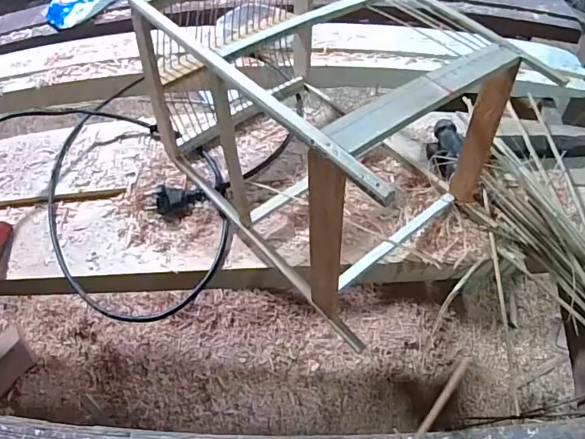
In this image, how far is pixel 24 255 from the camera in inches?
21.41

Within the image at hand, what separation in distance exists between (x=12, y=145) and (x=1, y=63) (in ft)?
0.867

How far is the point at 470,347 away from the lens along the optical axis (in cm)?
93.3

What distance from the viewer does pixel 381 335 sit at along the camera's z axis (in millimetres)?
911

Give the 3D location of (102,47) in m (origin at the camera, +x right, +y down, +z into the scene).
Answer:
(-0.342, -0.305, 0.790)

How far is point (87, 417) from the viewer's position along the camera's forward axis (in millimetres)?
790

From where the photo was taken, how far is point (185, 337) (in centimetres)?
85.9

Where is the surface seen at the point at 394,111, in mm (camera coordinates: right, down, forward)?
(66, -72, 316)

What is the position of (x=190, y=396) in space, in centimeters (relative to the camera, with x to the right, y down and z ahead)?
(-18.8, 30.4, 81.8)

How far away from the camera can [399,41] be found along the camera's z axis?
76.2cm

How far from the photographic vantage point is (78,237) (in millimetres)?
559

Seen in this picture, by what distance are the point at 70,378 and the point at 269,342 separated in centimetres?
39.3

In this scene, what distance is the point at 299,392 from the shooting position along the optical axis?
32.71 inches

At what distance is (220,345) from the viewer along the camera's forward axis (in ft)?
2.839
